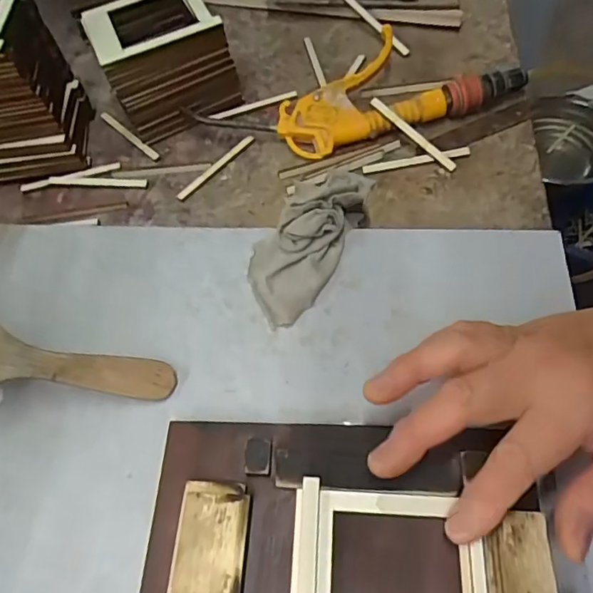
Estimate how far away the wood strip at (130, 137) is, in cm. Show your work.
Edges: (101, 113), (159, 159)
Physical size ≈ 6.2 cm
Size in pixels = √((159 - 101)² + (159 - 113)²) = 74 px
Focal length ≈ 520 px
Depth = focal length × physical size / size in pixels = 520 × 6.2 / 74 = 43.6 cm
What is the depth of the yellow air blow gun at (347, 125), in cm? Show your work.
Edges: (287, 144), (526, 71)
Physical size ≈ 19.8 cm
Size in pixels = √((526 - 287)² + (144 - 71)²) = 250 px
Depth = focal length × physical size / size in pixels = 520 × 19.8 / 250 = 41.2 cm
